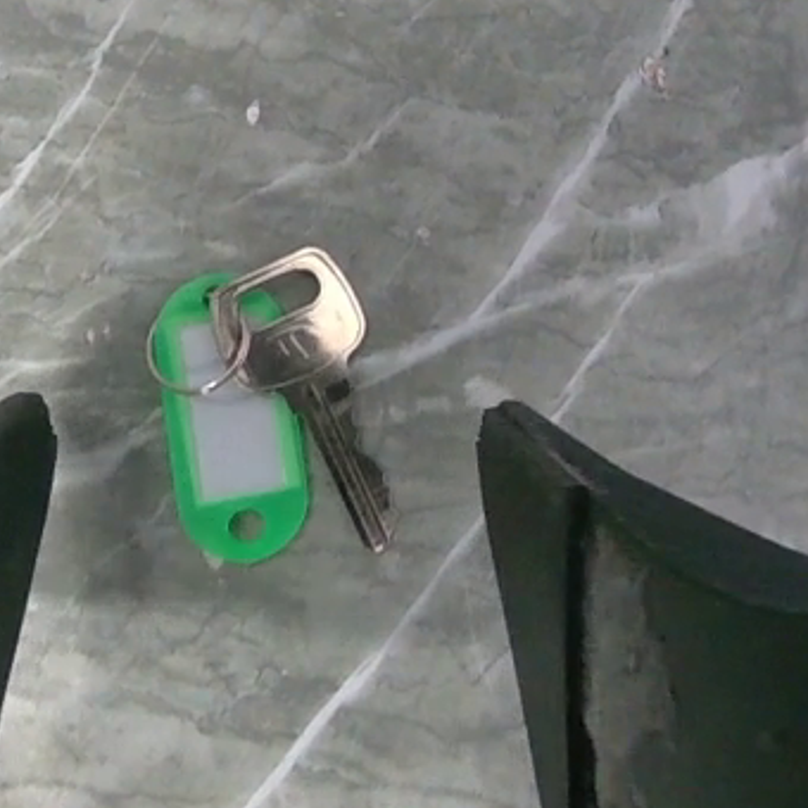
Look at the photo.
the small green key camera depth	6 inches
